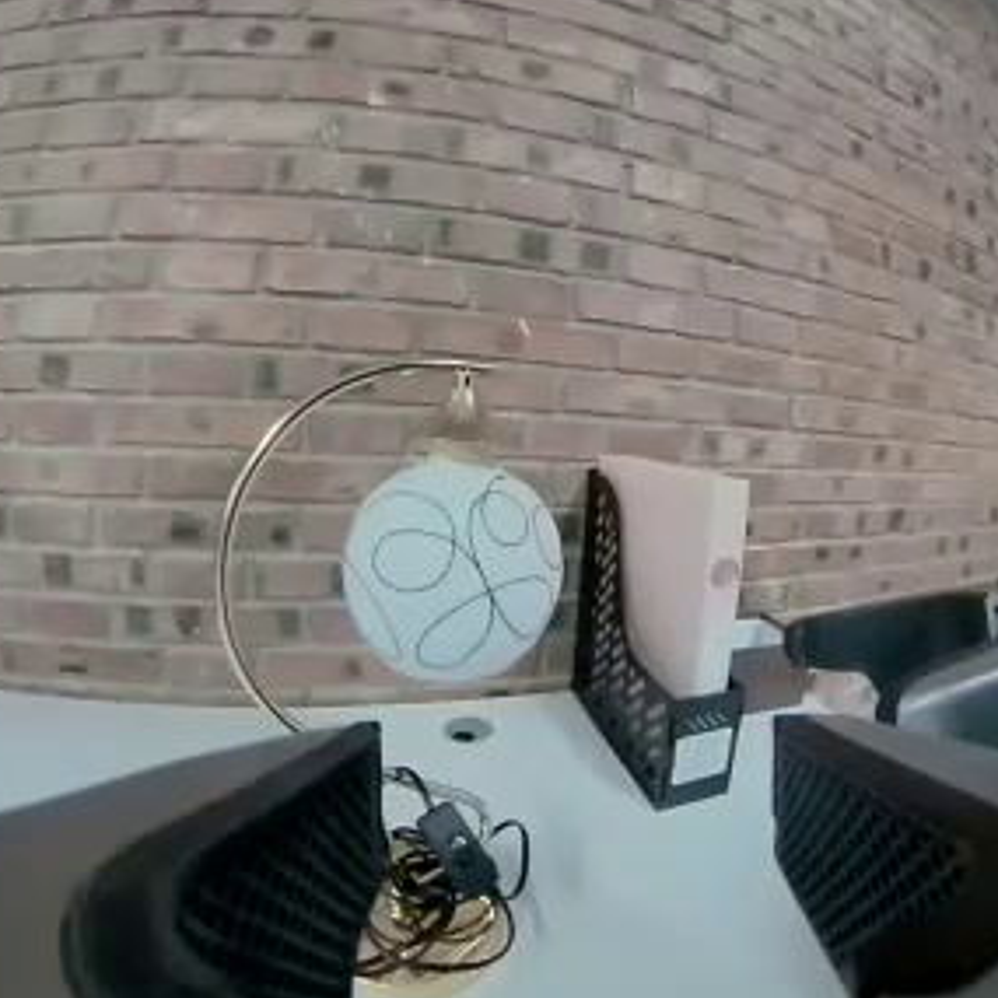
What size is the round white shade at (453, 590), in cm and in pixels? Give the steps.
Physical size: about 11.9 cm
Opposite edges: (453, 460), (453, 681)
Size in the image = 681 - 460 = 221 px
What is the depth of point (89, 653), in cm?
49.3
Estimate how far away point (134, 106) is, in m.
0.432
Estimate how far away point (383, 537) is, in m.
0.261
